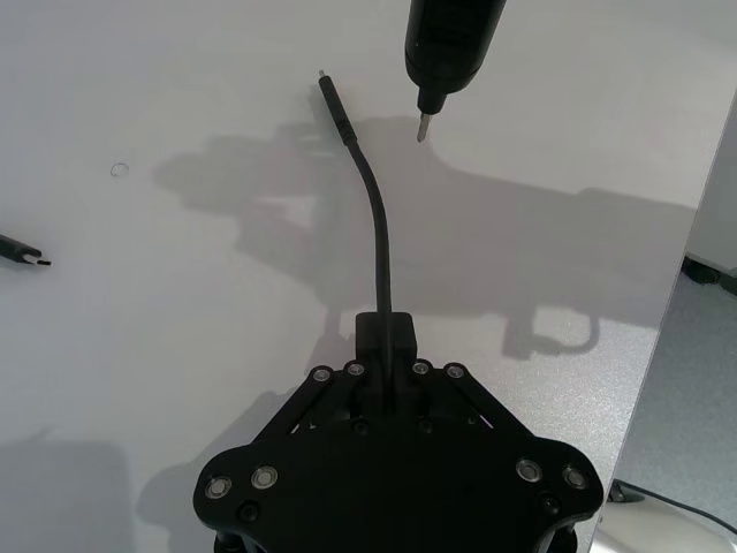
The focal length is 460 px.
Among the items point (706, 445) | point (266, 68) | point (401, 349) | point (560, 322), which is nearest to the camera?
point (401, 349)

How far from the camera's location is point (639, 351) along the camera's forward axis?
0.20 m

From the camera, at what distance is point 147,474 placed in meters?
0.17

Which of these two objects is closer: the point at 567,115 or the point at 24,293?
the point at 24,293

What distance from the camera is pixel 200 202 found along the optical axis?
0.22m

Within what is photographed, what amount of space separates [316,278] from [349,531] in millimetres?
126

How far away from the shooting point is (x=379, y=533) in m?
0.09

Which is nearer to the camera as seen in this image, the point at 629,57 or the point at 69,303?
the point at 69,303

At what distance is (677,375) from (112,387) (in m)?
1.34

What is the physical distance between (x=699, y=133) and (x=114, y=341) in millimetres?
321

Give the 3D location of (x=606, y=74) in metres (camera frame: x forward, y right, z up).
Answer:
(0.265, 0.141, 0.121)

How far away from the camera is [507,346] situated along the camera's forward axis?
0.20m

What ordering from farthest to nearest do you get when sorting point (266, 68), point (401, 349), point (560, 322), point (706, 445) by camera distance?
point (706, 445)
point (266, 68)
point (560, 322)
point (401, 349)

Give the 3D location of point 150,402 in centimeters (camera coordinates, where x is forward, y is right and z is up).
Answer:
(17.9, -8.6, -4.9)

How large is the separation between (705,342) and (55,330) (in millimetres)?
1447

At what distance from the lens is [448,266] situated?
0.21 metres

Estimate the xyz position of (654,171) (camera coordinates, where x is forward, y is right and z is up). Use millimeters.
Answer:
(241, 154, 58)

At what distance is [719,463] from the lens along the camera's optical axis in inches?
42.88

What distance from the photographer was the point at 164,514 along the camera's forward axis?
0.548 ft

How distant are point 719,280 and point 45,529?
5.177 feet

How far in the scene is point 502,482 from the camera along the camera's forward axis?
10.0 centimetres

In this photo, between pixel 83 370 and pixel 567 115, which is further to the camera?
pixel 567 115

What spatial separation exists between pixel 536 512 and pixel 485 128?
0.20 meters
